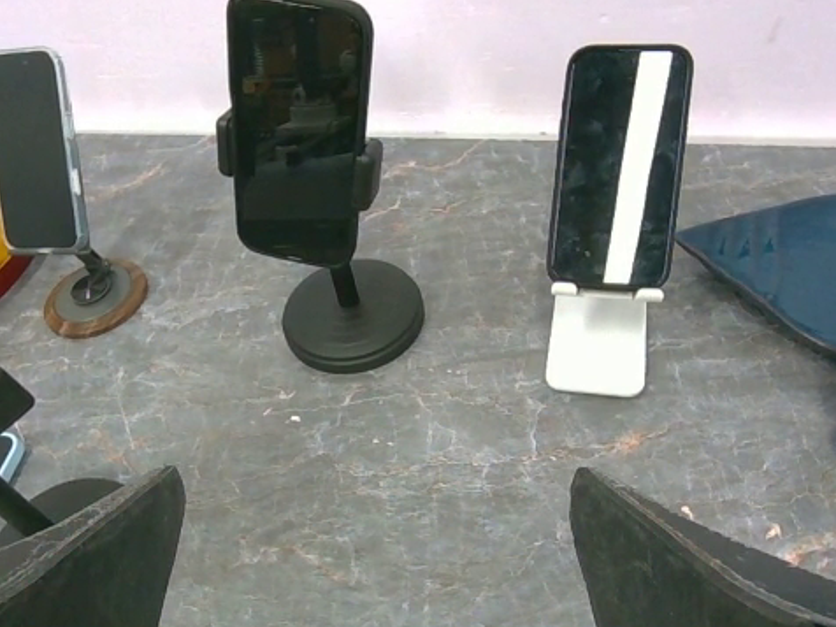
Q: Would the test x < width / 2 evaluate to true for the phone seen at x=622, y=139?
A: no
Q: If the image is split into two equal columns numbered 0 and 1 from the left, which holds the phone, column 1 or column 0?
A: column 1
